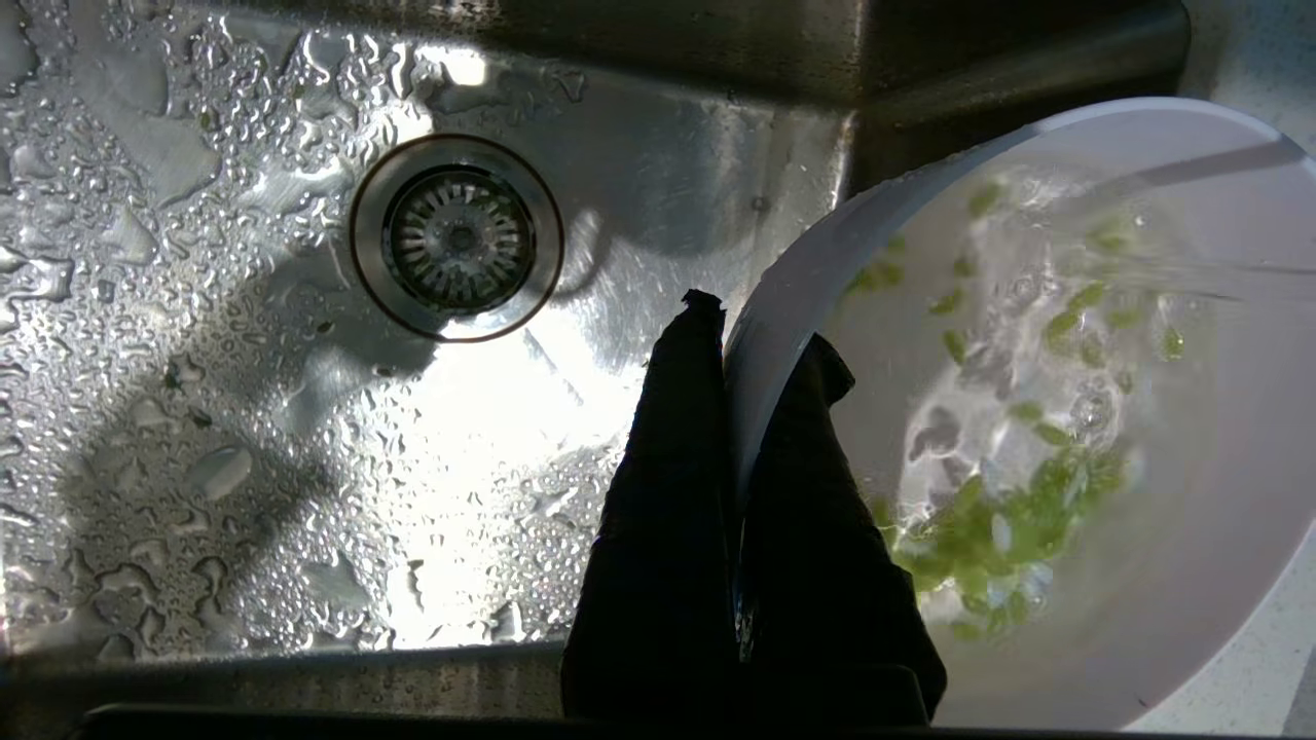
Q: Please work out how wide the drain located at (454, 209) is. Answer in centimetres. Roughly is fine.
A: About 12 cm.
